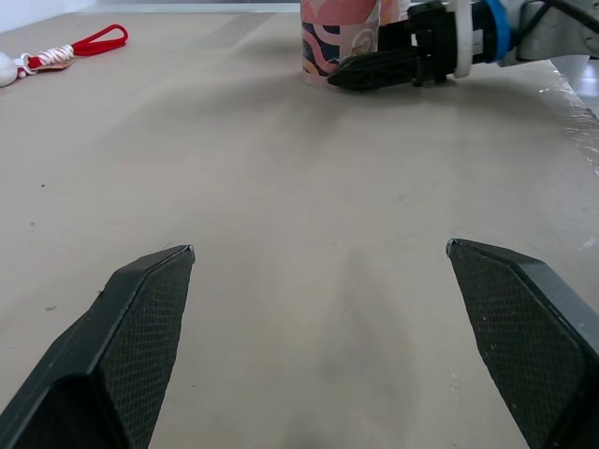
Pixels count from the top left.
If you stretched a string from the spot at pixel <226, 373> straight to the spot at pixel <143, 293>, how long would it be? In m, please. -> 0.064
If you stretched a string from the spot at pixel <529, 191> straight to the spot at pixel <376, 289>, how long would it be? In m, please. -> 0.112
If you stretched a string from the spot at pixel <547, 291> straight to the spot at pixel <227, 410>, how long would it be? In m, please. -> 0.094
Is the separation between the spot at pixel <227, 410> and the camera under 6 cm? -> No.
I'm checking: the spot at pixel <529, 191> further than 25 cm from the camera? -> No.
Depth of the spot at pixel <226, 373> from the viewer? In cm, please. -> 12.3
